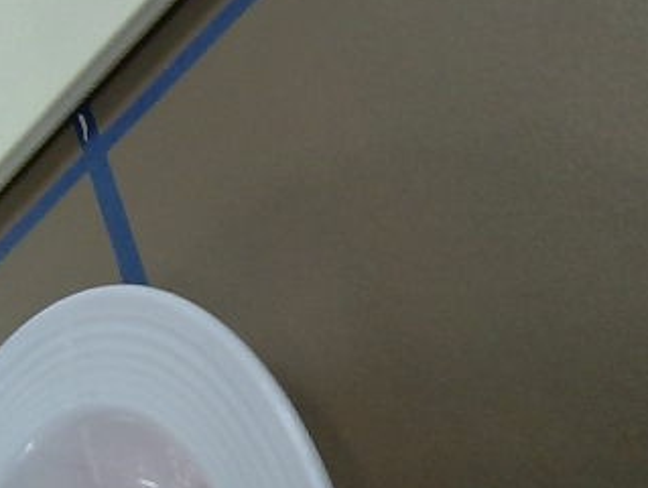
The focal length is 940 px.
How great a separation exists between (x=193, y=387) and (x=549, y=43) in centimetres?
12.8

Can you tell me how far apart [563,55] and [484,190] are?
3.9cm

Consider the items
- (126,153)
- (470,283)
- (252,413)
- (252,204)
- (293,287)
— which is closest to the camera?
(252,413)

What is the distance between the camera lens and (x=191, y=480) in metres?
0.223

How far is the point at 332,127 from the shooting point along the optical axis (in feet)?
0.937

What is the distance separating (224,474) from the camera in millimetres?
192

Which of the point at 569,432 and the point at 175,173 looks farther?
the point at 175,173

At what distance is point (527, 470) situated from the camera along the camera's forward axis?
0.210 metres

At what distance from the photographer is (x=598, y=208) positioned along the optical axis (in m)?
0.223

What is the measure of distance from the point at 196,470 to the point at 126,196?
0.145 m

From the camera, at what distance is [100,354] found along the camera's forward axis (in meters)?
0.233

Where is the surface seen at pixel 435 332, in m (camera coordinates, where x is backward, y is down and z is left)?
(-0.237, 0.022, -0.028)

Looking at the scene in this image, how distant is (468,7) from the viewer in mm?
270

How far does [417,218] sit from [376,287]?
2.1 cm

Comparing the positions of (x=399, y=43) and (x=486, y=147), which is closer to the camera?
(x=486, y=147)

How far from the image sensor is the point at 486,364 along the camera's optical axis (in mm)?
226

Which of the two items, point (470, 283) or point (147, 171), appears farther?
point (147, 171)

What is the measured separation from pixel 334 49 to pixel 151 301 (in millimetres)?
114

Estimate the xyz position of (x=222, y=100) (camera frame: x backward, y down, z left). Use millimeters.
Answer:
(-322, -49, 35)

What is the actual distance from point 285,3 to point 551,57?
10.7 cm

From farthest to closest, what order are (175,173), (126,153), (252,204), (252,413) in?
(126,153), (175,173), (252,204), (252,413)

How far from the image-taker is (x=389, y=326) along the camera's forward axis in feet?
0.810

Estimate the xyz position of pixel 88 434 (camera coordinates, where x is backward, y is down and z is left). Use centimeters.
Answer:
(-23.9, 4.9, 6.1)
